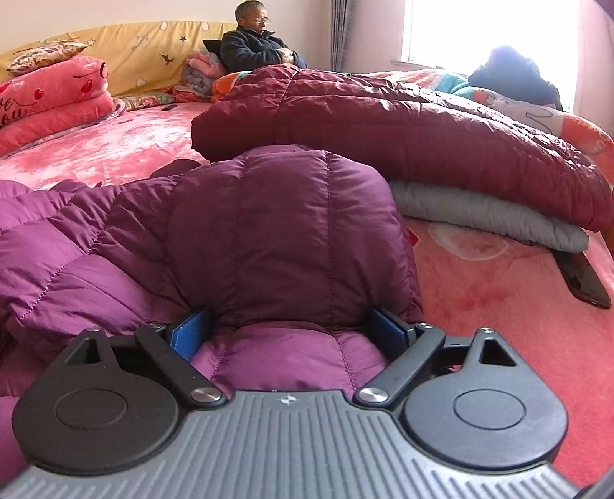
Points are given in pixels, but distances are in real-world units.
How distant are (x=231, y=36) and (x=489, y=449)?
1584 mm

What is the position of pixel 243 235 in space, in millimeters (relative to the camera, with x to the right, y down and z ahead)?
(-28, -9, 141)

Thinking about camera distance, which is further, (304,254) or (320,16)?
(320,16)

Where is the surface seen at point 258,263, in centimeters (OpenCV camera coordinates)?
(-2.0, 0.5, 13.7)

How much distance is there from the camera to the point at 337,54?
1.888m

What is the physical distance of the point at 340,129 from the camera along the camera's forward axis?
0.713 ft

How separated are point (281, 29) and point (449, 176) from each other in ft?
7.048

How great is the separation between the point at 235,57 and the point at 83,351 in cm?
139.2

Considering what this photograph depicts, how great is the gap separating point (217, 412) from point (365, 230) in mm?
109

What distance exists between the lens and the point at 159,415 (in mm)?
49

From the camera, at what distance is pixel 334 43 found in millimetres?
1836

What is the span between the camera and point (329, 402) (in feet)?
0.189

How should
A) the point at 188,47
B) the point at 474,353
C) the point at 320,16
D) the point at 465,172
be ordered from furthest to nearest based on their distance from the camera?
1. the point at 320,16
2. the point at 188,47
3. the point at 465,172
4. the point at 474,353

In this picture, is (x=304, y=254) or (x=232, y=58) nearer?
(x=304, y=254)

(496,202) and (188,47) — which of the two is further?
(188,47)

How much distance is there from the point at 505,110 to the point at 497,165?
456 millimetres

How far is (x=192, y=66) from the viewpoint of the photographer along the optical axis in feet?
3.959

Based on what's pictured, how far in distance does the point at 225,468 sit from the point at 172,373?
3.3 centimetres

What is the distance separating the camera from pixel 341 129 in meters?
0.217

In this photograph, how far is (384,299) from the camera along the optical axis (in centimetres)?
13.6

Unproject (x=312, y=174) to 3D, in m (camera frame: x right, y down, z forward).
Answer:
(0.007, -0.041, 0.145)

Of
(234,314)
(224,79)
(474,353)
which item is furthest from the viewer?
(224,79)

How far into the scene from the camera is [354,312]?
5.23 inches
